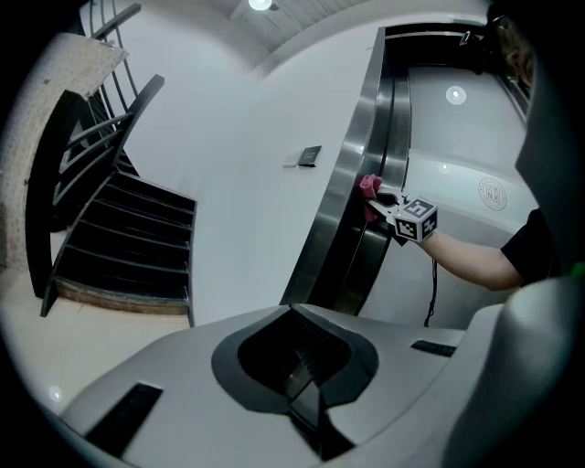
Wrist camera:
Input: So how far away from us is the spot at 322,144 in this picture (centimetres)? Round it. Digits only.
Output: 49
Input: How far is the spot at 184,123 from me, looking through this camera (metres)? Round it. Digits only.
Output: 1.71
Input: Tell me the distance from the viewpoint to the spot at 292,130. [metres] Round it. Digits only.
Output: 0.65
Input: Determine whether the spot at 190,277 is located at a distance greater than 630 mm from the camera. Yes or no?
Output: yes
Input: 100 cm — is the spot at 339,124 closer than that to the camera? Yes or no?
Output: yes
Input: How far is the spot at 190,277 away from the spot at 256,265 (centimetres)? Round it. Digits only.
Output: 106
